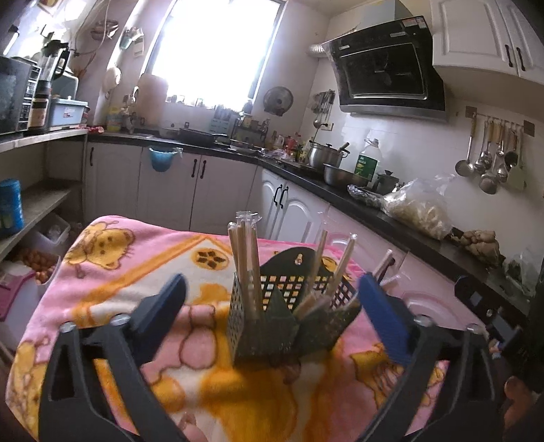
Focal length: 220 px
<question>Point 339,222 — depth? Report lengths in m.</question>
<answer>0.79</answer>
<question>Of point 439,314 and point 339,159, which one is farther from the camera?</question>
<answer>point 339,159</answer>
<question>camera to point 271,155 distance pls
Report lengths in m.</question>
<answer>1.66</answer>
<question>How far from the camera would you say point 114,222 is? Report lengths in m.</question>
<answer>0.45</answer>
